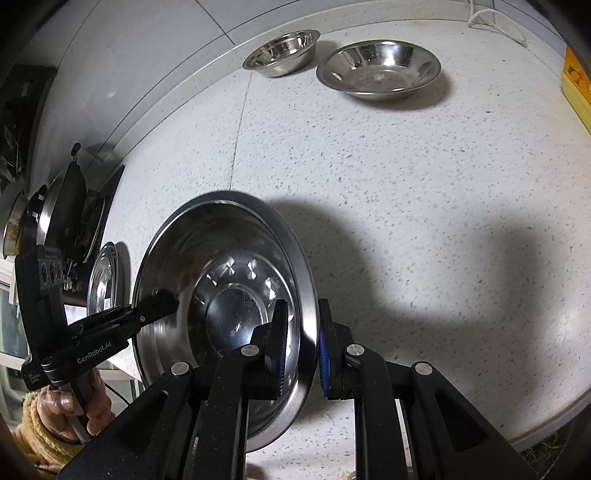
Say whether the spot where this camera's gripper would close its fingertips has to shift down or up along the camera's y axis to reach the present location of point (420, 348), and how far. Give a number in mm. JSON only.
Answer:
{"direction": "down", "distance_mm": 21}

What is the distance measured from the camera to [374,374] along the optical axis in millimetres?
63

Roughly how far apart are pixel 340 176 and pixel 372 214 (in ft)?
0.13

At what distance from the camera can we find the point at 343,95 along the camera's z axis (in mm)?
191

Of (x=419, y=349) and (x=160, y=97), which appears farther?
(x=160, y=97)

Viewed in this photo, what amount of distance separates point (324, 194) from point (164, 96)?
18.72 inches

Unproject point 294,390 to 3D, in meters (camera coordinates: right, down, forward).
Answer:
(-0.001, 0.063, 0.087)

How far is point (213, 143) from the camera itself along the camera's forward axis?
254mm

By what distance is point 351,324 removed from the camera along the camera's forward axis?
12.8cm

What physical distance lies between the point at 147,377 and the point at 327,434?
0.468 ft

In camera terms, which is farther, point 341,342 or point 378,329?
point 378,329

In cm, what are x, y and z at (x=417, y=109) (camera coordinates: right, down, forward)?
(10.9, -12.5, 15.2)

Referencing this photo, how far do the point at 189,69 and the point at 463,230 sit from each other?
518 mm

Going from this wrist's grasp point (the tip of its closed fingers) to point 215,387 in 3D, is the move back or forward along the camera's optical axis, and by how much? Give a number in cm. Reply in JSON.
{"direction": "back", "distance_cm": 7.2}

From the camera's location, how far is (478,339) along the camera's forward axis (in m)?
0.09

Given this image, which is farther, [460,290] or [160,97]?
[160,97]

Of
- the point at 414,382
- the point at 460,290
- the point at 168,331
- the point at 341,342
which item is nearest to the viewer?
the point at 414,382

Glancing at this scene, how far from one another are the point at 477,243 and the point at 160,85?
1.914 ft

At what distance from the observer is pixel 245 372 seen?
6.9cm

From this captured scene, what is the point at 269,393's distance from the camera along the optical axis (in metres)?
0.07

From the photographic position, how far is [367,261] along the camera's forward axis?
136mm

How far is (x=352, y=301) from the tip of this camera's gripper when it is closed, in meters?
0.03

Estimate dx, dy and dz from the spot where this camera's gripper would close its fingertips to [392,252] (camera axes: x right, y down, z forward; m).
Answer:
(0.058, -0.034, 0.002)

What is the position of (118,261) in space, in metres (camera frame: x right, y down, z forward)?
(-0.264, 0.019, 0.259)

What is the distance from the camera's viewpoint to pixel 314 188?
0.17m

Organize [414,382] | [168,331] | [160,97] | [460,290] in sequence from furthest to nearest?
[160,97], [168,331], [460,290], [414,382]

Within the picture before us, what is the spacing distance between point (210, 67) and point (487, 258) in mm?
509
